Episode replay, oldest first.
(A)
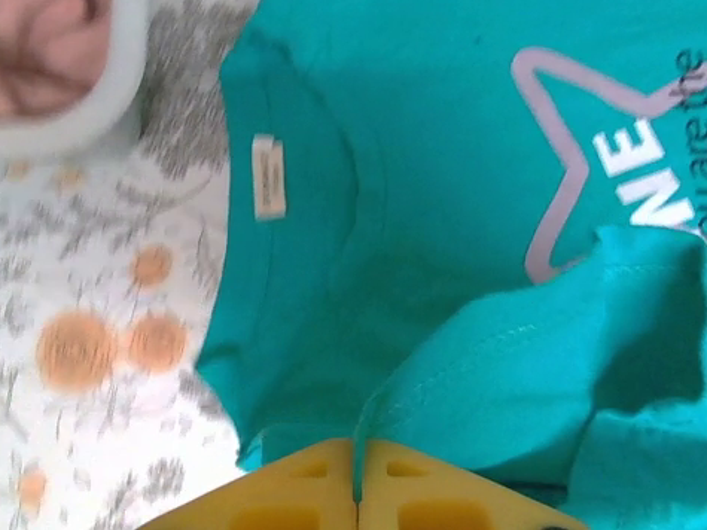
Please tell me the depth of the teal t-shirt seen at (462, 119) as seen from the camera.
31.1 centimeters

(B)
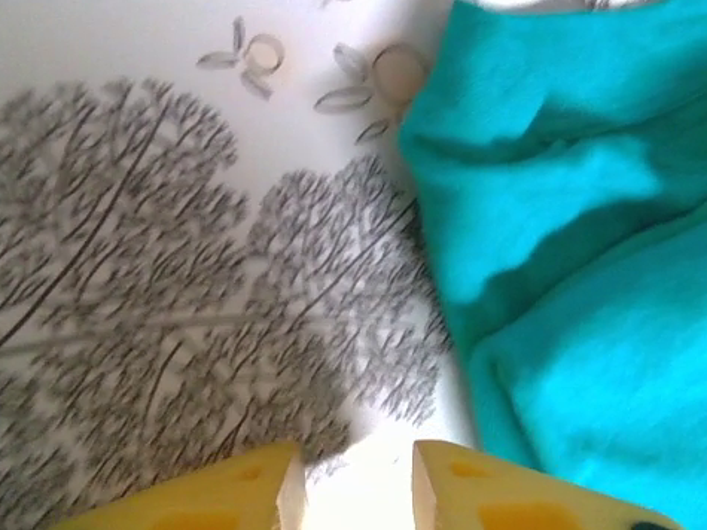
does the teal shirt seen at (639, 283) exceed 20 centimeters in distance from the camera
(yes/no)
no

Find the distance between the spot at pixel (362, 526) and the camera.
10.4 centimeters

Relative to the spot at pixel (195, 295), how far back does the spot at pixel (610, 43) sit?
3.4 centimeters

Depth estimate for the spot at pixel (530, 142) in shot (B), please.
10.5 centimeters

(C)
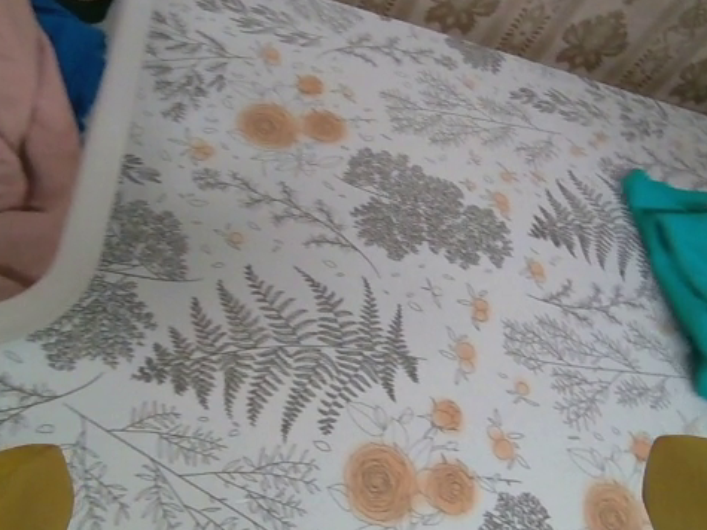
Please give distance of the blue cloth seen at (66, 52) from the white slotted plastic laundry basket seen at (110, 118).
6.6 centimeters

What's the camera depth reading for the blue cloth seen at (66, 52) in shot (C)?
26.6 centimeters

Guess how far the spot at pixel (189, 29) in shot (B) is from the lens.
8.0 centimeters

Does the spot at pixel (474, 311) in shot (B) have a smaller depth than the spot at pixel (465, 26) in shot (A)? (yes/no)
yes

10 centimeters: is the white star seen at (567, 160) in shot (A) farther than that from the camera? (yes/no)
yes

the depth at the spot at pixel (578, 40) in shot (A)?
32.2 centimeters

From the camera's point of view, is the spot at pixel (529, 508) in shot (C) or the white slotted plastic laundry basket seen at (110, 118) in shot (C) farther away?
the spot at pixel (529, 508) in shot (C)

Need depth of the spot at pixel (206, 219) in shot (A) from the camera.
30.1 centimeters

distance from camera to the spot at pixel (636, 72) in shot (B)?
12.3 centimeters

